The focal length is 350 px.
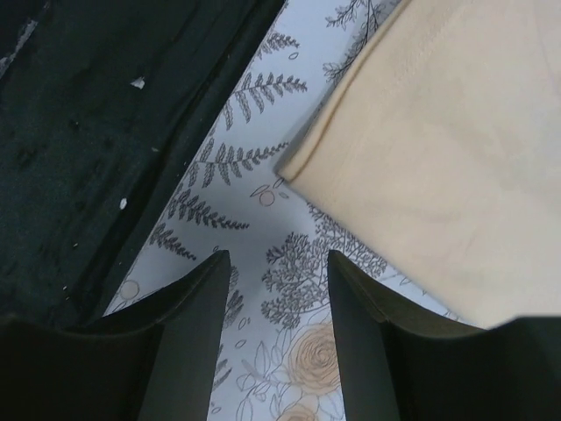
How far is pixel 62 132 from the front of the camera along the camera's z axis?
13.5cm

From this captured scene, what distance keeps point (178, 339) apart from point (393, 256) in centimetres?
14.1

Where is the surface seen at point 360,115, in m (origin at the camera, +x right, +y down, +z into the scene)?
(0.041, -0.050, 0.175)

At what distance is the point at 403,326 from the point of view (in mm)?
70

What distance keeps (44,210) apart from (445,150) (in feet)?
0.654

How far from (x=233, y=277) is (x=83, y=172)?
0.257ft

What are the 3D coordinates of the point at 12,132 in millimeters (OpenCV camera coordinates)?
(-102, -31, 130)

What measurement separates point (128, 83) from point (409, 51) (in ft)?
0.454

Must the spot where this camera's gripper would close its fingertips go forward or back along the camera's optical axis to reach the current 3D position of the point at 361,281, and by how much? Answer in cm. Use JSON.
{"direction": "back", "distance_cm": 4.4}

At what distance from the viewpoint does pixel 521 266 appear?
22.1 cm

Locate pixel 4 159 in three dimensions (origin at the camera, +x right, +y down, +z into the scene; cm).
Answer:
(-10.5, -2.1, 13.0)

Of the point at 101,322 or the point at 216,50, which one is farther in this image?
the point at 216,50

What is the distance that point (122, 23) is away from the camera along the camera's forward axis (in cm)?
13.8

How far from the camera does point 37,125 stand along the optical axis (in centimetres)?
13.2

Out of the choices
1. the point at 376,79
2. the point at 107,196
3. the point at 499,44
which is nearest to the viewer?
the point at 107,196

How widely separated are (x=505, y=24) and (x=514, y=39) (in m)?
0.011

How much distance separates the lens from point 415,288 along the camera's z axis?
198mm

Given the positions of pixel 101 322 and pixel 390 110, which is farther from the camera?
pixel 390 110

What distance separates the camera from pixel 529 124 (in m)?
0.211

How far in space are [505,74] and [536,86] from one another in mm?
26

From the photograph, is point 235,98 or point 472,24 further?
point 472,24

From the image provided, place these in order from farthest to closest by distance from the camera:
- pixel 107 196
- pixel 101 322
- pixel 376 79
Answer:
1. pixel 376 79
2. pixel 107 196
3. pixel 101 322

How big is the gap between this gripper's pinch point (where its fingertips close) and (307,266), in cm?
3.0

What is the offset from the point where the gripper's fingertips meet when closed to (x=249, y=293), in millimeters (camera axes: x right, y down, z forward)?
(-14, 19, 17)

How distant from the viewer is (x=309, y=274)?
0.175 m

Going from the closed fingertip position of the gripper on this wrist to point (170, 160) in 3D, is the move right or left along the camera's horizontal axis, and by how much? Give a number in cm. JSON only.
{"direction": "left", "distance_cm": 4.7}

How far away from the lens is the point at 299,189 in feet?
0.551
